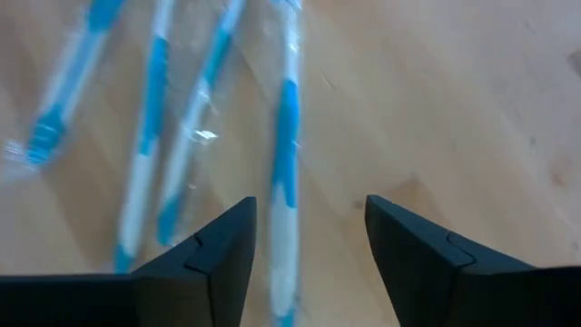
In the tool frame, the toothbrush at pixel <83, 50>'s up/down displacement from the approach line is 5.6 cm up.
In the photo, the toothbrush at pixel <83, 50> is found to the left of the gripper.
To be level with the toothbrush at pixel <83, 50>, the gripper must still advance 6.9 cm.
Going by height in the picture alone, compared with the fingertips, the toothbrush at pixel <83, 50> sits higher.
